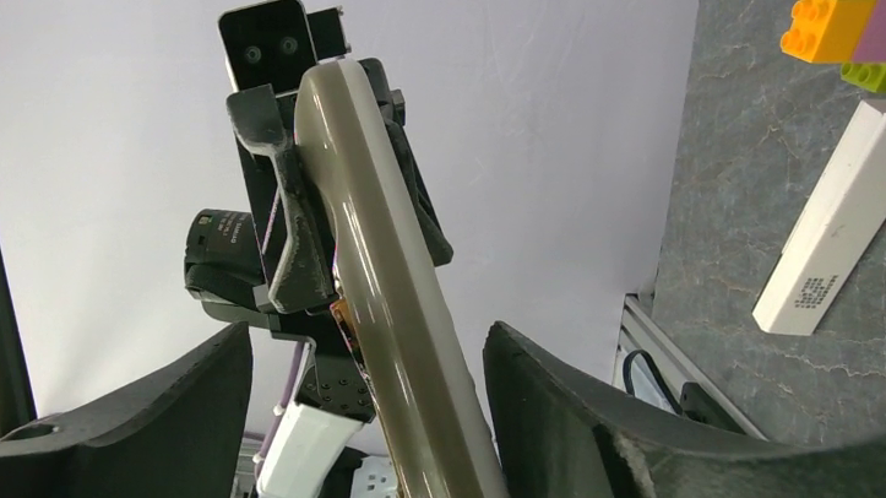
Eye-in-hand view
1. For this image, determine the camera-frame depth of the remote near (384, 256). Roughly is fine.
12 centimetres
